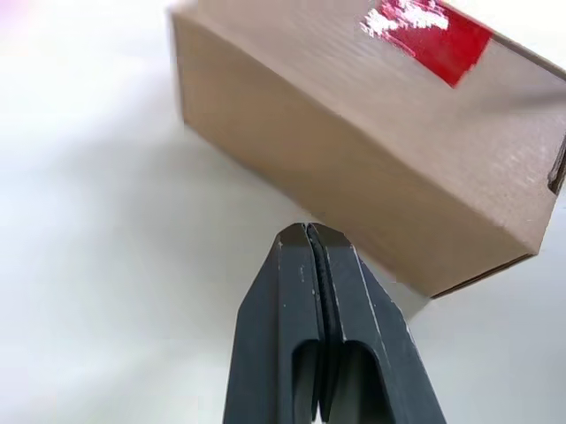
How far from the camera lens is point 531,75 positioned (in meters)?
0.129

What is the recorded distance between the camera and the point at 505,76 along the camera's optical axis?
126 millimetres

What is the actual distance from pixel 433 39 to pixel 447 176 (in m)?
0.063

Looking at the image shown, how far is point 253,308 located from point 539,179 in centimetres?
9.6

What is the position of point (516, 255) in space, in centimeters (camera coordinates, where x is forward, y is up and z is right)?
(9.5, -1.2, 6.5)

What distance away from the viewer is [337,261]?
2.72 inches

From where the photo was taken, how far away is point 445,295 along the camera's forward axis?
13.1 centimetres

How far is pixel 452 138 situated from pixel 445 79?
0.027 meters

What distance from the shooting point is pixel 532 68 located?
0.429 feet

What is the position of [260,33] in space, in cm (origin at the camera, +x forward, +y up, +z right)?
(10.8, 5.7, -0.7)

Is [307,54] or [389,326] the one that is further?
[307,54]

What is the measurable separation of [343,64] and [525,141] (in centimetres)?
6.4

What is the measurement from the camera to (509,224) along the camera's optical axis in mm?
93

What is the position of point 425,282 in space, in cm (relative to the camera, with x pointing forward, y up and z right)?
(12.9, -2.6, 5.3)

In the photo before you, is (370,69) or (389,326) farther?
(370,69)

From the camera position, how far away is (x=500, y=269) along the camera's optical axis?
0.340ft

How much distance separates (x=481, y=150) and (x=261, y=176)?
0.260ft

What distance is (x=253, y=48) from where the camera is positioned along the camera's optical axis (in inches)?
4.08

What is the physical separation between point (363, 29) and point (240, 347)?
0.114 metres

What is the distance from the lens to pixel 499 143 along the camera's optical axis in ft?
0.356

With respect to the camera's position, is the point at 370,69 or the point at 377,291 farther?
the point at 370,69
